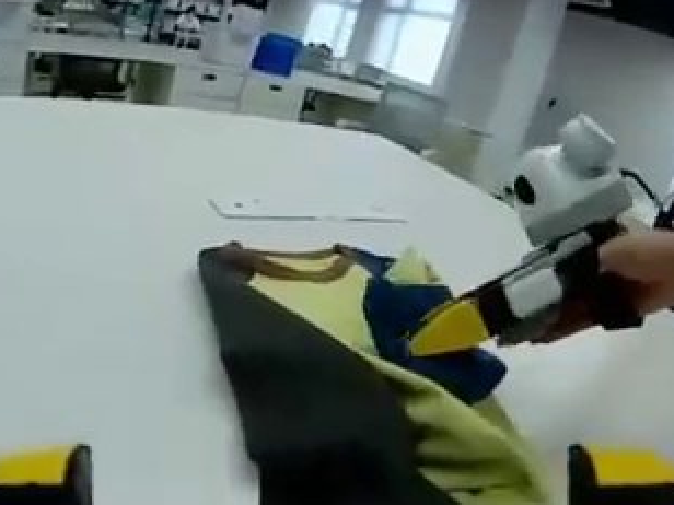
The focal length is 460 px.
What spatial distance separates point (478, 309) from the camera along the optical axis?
0.269 meters

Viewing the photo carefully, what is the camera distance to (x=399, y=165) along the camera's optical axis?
1.065 metres

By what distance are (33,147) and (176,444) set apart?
1.797 ft

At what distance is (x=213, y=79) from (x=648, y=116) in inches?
178.09

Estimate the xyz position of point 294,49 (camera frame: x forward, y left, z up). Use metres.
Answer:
(2.625, 0.255, 1.247)

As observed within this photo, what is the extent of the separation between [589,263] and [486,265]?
380mm

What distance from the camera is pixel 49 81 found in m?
2.595

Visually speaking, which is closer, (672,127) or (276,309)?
(276,309)

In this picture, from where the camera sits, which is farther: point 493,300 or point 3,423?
point 493,300

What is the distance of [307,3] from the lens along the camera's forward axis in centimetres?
648.8

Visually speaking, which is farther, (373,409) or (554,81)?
(554,81)

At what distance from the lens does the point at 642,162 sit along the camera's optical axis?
4193mm

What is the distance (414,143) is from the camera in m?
2.822

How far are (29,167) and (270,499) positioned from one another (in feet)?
1.704

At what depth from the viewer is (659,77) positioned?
155.18 inches

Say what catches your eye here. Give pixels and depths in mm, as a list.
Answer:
- thin white strip (305, 210): 618 mm
- garment (335, 401): 251 mm

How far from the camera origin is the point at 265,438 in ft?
0.755

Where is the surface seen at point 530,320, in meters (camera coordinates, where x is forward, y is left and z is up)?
(0.267, -0.121, -0.042)
